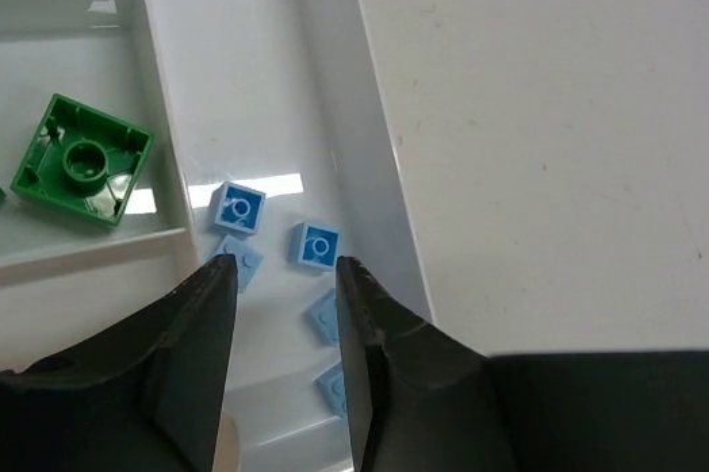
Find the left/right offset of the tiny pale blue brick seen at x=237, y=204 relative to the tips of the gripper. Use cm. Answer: It comes to 2.2 cm to the left.
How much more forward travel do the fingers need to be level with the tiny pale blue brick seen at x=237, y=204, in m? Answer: Still 0.042 m.
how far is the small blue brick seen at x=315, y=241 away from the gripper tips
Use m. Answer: The small blue brick seen at x=315, y=241 is 0.050 m away.
